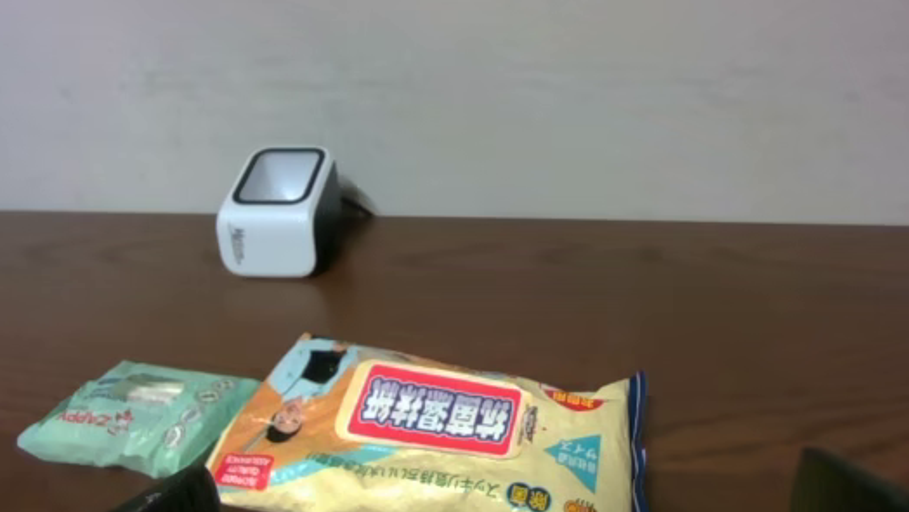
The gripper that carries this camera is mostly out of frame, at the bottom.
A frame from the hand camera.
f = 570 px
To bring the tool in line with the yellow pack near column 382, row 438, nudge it left.
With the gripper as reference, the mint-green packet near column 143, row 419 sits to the left.
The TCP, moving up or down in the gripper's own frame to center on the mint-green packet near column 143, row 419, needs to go 11.3 centimeters down.
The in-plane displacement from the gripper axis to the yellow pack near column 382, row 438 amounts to 5.3 centimeters left and 10.1 centimeters down.
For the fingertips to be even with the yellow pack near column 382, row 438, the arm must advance 14.7 centimeters.
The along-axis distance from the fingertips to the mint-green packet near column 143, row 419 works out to 17.8 centimeters.
